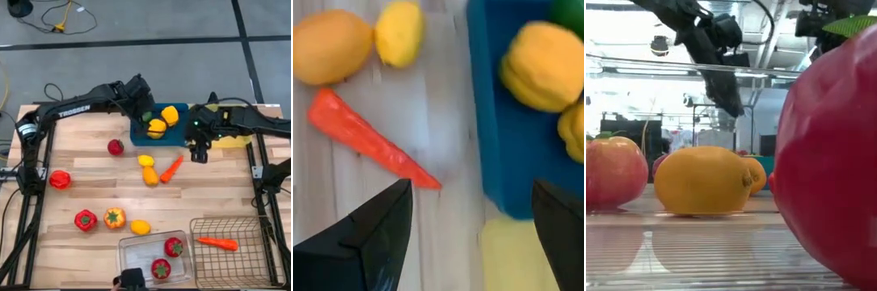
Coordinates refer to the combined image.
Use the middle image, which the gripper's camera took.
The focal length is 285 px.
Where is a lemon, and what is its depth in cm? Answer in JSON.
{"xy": [398, 32], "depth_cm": 25.9}
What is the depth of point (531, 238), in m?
0.311
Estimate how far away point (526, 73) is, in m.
0.263
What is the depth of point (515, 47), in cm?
27.1
